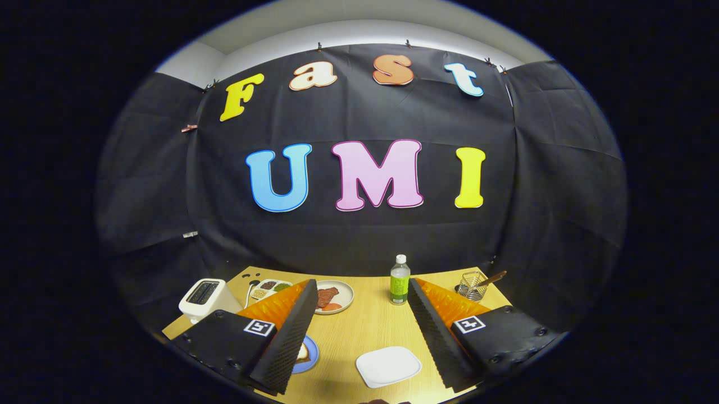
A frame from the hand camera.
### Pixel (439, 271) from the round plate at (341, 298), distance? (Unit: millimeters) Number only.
497

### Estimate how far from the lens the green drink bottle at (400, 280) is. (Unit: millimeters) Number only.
493

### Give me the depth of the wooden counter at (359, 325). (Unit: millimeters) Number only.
443

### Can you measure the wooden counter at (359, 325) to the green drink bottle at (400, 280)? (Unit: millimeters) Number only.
203

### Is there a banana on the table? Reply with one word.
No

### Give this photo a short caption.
Gripper over a table of food

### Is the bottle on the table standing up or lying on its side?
The bottle is standing upright.

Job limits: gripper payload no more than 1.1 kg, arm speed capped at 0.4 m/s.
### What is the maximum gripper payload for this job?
1.1 kg

